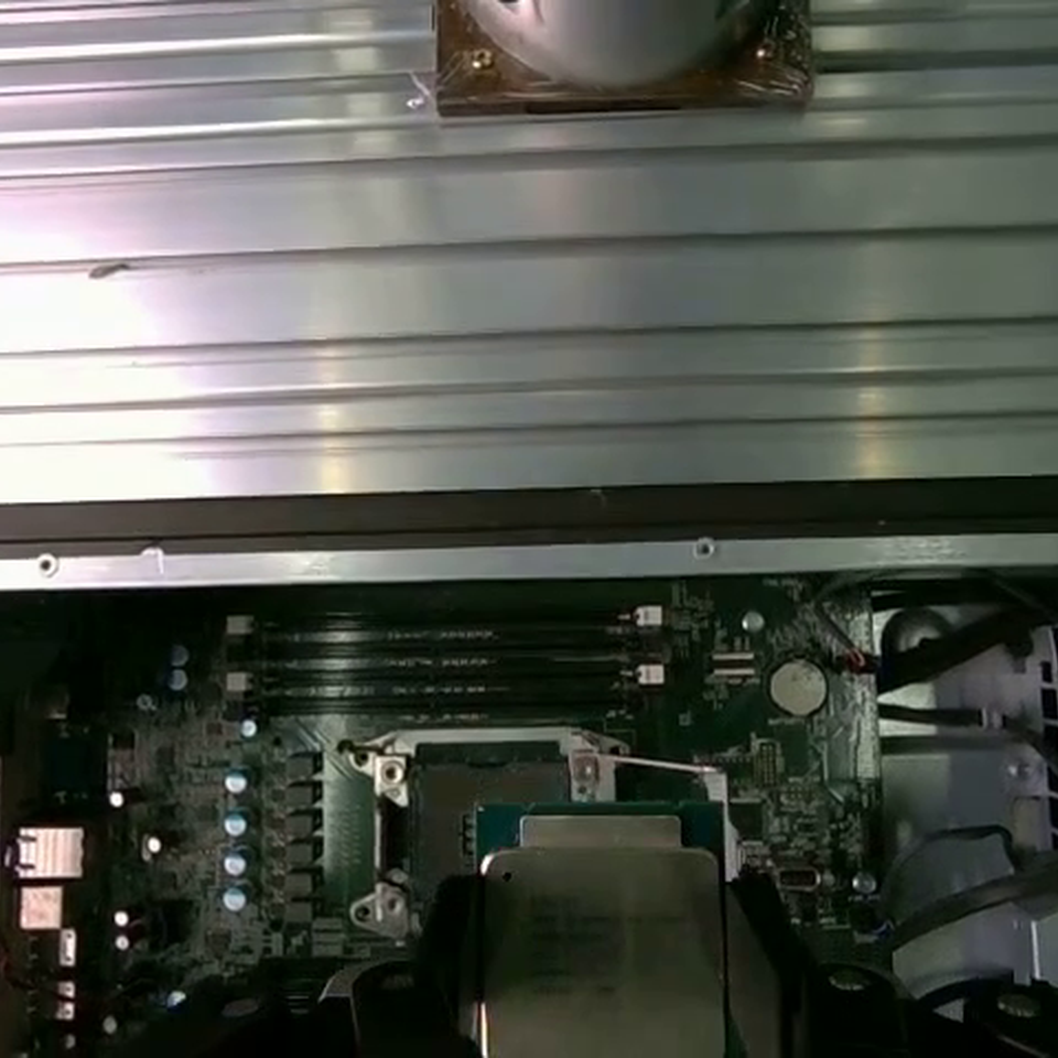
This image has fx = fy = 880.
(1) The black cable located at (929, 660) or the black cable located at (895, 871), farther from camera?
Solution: The black cable located at (929, 660)
